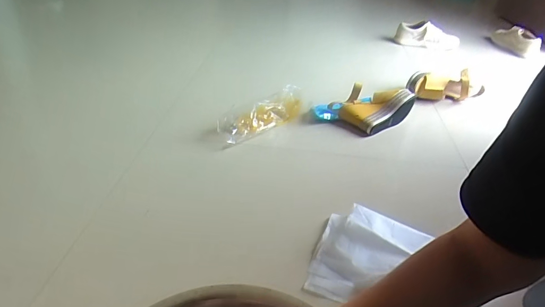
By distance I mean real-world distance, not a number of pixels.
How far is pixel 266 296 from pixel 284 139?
0.624 metres

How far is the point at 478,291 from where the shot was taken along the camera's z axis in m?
0.368

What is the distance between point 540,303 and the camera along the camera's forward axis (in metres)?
0.214

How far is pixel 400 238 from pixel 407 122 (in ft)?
1.713

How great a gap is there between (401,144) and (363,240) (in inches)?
20.38

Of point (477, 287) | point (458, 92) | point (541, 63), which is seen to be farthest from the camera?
point (541, 63)

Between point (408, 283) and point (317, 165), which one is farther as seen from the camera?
point (317, 165)

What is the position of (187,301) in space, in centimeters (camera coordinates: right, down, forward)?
(-10.8, 18.9, 48.0)

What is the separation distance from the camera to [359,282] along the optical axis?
0.641 m

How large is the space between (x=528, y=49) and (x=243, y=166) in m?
1.480

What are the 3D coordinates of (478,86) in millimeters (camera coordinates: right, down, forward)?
(698, -226, 1275)

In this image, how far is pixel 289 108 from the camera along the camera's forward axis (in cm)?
112.1

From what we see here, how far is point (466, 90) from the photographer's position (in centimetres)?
123.4

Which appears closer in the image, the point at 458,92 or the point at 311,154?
the point at 311,154

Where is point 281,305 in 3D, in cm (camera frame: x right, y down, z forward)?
(1.2, 19.7, 48.6)

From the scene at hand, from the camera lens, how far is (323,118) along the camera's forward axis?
1113mm

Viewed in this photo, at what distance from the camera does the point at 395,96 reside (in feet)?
3.612

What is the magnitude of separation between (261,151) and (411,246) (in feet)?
1.528

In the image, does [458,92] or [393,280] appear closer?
[393,280]

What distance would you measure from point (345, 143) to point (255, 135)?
25.6cm

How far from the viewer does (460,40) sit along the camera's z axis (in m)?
1.848

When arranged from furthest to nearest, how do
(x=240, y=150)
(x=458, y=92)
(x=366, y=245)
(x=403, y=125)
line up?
(x=458, y=92), (x=403, y=125), (x=240, y=150), (x=366, y=245)

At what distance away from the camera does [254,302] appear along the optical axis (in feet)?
1.613
